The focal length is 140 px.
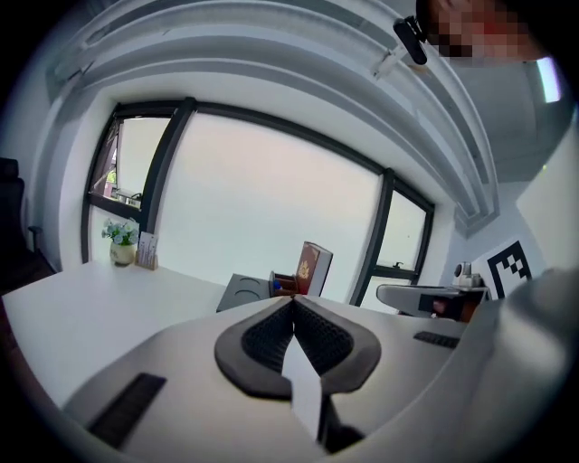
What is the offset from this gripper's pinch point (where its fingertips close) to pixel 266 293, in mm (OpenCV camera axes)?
(-94, 165, 336)

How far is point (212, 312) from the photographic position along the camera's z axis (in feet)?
1.158

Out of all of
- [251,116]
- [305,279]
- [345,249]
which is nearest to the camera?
[305,279]

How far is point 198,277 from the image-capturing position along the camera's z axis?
814 mm

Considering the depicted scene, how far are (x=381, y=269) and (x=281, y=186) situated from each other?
3.549 feet

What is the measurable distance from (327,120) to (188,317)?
113.0 cm

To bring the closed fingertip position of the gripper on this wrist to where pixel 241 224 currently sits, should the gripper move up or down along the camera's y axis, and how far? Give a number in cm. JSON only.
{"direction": "up", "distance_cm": 9.2}

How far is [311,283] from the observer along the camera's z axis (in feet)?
1.338

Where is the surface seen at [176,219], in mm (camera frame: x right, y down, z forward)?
(-754, -76, 746)

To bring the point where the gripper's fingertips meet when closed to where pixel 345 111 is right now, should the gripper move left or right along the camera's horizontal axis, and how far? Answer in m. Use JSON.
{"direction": "right", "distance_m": 0.286}

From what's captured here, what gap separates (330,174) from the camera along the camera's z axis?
0.951 meters

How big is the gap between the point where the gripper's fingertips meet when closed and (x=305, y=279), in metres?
0.360

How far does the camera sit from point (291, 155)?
876 mm

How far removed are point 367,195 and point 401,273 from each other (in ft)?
2.923

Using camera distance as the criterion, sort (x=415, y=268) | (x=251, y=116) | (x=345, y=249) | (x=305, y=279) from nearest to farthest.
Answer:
(x=305, y=279), (x=251, y=116), (x=345, y=249), (x=415, y=268)

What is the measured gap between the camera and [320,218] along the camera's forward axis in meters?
0.962

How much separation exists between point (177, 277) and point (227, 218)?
0.463 m

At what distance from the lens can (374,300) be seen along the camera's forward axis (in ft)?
3.762

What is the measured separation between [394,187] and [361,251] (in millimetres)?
658

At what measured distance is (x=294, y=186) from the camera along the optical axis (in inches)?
35.41

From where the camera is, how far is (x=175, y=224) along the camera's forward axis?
74.6cm

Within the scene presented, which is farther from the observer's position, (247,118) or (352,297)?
(352,297)

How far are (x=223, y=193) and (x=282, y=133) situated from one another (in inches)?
23.22

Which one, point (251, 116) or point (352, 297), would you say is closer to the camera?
point (251, 116)

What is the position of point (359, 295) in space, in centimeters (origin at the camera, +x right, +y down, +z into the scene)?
(56.5, 53.5, 100.0)

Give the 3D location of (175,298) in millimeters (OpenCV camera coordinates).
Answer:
(-374, 222, 338)
